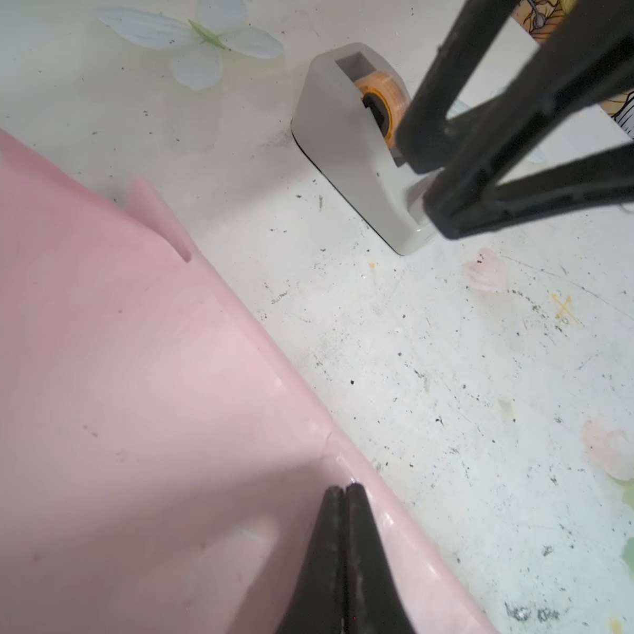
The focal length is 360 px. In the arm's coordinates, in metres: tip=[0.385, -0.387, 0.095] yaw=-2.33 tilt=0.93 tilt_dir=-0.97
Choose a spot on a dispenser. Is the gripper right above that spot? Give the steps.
Dispenser: at (346, 143)
Where the gripper would land: (294, 498)
Offset right in the image ≈ 0.016 m
Offset up in the image ≈ 0.178 m
Image right, in the arm's axes = (cos(yaw), sin(yaw)) = (cos(-2.33), sin(-2.33)) = (-0.688, -0.725)
Image up, in the arm's axes = (-sin(yaw), cos(yaw)) = (0.725, -0.688)
Move = offset right × image right + offset up × image up = 0.016 × (-0.688, -0.725) + 0.178 × (0.725, -0.688) = (0.118, -0.134) m
Goal = tip + move = (0.385, -0.387) + (0.118, -0.134) = (0.503, -0.521) m
Distance to move = √(0.118² + (-0.134)²) = 0.179 m
Lined up (within 0.02 m)? 0.179 ≥ 0.02, so no
